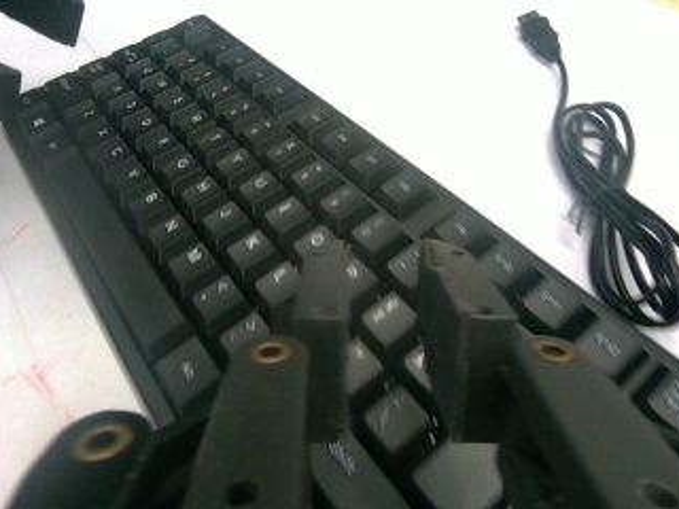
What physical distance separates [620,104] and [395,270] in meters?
0.169

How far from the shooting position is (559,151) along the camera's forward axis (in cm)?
20.8

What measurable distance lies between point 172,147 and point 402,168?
9.9 centimetres

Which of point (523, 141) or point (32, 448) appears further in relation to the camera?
point (523, 141)

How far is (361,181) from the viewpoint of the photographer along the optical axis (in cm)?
18.0

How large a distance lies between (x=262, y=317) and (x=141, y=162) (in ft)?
0.340

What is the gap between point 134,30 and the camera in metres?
0.310

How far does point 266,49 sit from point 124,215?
0.152 metres

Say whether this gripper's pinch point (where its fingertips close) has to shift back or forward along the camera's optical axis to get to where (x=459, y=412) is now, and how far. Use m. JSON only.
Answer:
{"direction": "back", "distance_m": 0.036}

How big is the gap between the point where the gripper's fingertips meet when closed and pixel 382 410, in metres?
0.039

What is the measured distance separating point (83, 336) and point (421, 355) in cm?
12.4

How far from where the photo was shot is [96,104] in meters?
0.229

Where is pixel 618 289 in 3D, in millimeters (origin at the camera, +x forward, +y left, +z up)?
(162, -99, -12)

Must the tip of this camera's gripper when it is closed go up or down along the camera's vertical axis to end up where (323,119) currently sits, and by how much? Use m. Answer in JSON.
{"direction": "up", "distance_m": 0.065}

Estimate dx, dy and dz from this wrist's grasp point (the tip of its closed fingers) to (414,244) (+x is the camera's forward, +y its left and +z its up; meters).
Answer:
(0.045, -0.016, 0.010)

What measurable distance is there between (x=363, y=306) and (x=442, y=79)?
0.534 ft

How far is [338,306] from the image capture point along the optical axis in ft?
0.262

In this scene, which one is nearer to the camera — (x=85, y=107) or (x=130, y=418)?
(x=130, y=418)

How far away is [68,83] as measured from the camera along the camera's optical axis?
0.239 m

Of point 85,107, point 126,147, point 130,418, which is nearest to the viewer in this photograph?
point 130,418

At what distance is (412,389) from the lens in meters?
0.131

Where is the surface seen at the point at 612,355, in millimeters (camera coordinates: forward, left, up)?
(129, -77, -28)

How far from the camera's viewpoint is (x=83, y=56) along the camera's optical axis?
29.3 cm

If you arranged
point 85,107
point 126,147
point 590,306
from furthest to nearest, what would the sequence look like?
1. point 85,107
2. point 126,147
3. point 590,306

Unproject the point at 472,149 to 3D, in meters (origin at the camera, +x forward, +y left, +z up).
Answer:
(0.217, -0.063, 0.050)

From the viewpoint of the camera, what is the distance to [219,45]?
0.247 metres

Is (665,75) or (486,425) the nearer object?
(486,425)
